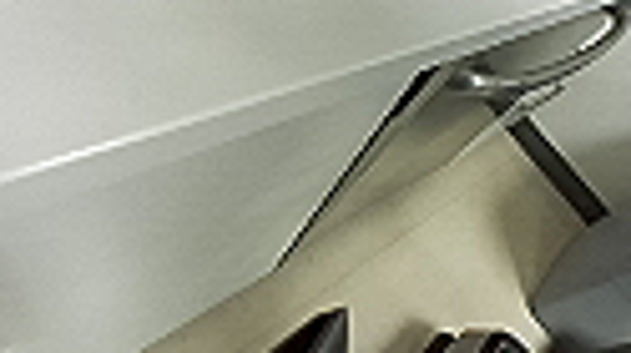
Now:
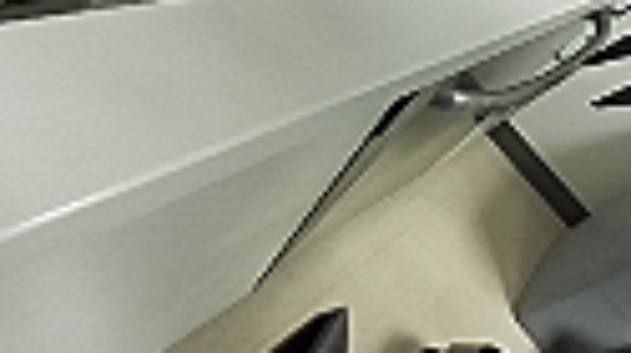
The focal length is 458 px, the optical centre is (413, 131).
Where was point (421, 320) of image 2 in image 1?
[436, 307]
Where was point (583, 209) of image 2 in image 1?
[602, 208]
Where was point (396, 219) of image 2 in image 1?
[415, 209]
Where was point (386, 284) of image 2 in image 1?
[403, 272]
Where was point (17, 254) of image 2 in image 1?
[90, 178]
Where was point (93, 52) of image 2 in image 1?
[151, 17]
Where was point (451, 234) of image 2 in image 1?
[469, 227]
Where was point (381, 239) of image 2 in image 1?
[399, 228]
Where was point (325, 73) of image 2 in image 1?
[349, 45]
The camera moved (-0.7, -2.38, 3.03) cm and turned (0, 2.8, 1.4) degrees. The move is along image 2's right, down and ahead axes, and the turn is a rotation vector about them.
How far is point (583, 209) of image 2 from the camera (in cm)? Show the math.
In image 1: (602, 208)
Lens distortion: small
Without the rotation = (602, 208) rotated by (0, -2.8, -1.4) degrees = (578, 202)
Disparity in y = 202 − 209 = -7 px, too small to triangulate
Depth ≈ 172.3 cm
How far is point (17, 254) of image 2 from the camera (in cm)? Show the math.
In image 1: (90, 178)
Lens distortion: small
Without the rotation = (90, 178) rotated by (0, -2.8, -1.4) degrees = (57, 188)
Disparity in y = 188 − 254 = -66 px
Pixels from centre = 188 − 131 = 57 px
Depth = (focal length × move down − pixels from centre × move ahead) ÷ disparity = (458 × (-2.38) − 57 × 3.03) ÷ (-66) = (-1090.04 − 172.71) ÷ (-66) = -1262.75 ÷ (-66) = 19.1 cm
